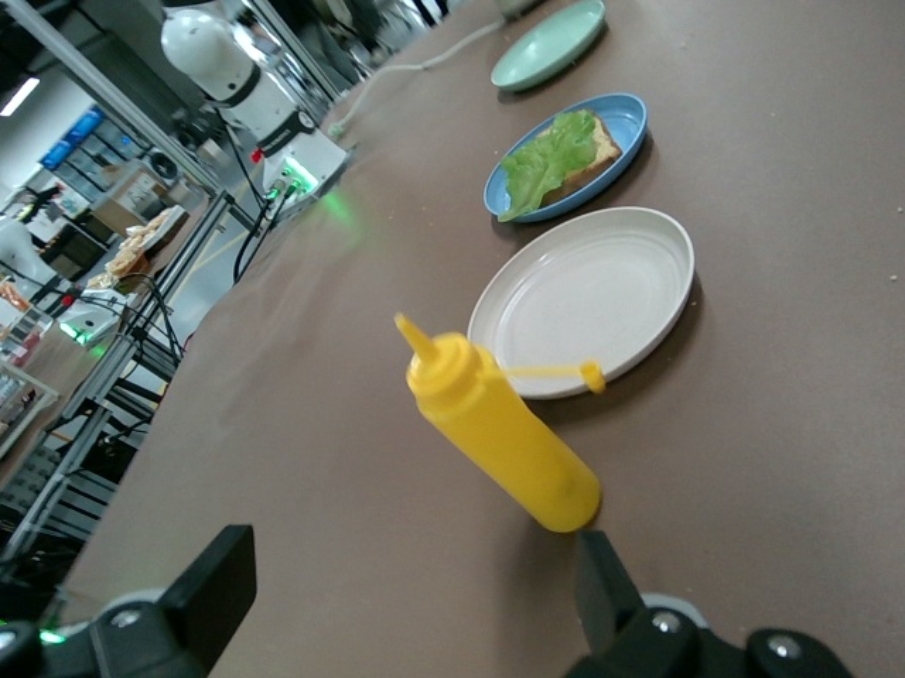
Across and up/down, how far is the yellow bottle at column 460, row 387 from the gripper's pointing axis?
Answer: 14 mm right, 27 mm up
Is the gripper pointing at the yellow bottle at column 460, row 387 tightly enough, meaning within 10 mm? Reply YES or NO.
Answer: NO
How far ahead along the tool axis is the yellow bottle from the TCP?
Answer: 97 mm
